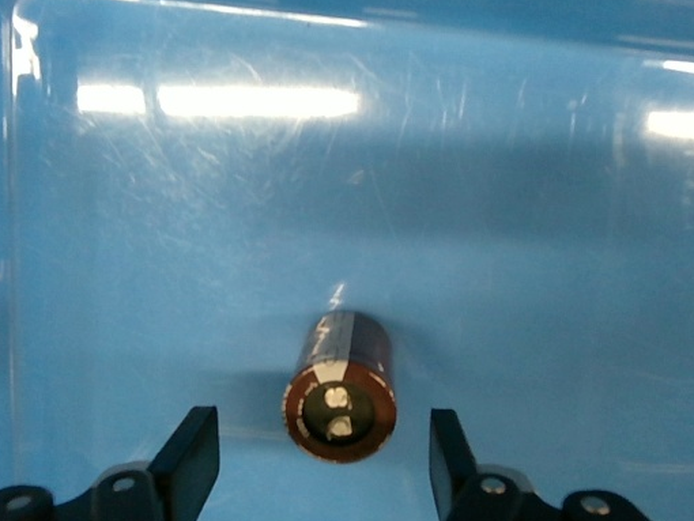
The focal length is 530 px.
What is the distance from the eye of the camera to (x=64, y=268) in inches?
7.12

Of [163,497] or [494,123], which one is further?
[494,123]

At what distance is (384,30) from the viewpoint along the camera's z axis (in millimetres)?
156

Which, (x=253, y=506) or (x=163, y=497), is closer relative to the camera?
(x=163, y=497)

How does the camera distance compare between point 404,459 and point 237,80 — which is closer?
point 237,80

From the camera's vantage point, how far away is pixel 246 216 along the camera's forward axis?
173mm

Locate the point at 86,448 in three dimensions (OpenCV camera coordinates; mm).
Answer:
(-97, 70, 197)

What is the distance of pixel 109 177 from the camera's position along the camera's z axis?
173mm

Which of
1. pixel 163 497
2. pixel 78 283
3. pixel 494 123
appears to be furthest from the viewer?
pixel 78 283

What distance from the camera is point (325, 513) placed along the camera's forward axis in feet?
0.645

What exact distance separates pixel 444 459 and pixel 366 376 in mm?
28

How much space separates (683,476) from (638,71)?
13.9 cm

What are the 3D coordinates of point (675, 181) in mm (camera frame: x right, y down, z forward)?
(102, -25, 161)

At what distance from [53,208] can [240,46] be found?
0.271ft

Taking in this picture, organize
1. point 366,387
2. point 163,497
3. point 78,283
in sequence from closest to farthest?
point 163,497
point 366,387
point 78,283

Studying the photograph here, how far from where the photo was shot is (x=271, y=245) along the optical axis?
0.174 m

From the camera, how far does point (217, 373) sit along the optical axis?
186mm

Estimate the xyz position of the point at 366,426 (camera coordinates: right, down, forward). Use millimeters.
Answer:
(5, 45, 143)

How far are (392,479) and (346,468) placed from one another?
17mm

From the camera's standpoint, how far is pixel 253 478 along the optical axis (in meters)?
0.195

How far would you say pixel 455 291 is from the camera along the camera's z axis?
0.174 metres

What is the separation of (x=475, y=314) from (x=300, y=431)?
0.070 m
